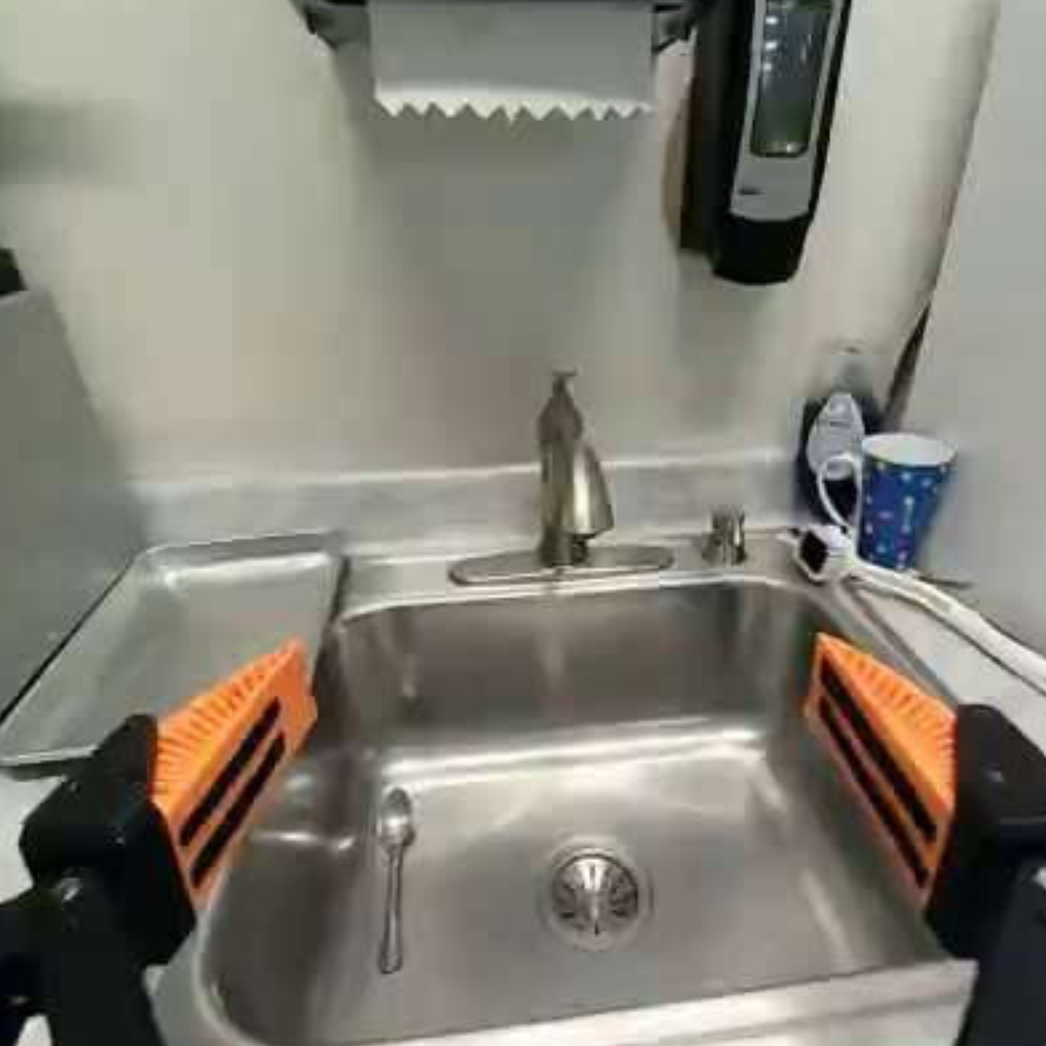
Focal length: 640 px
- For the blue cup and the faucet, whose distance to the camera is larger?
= blue cup
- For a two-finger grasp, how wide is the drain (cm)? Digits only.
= 10.2
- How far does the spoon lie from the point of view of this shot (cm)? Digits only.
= 66.0
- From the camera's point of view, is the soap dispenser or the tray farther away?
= tray
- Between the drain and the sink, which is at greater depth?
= sink
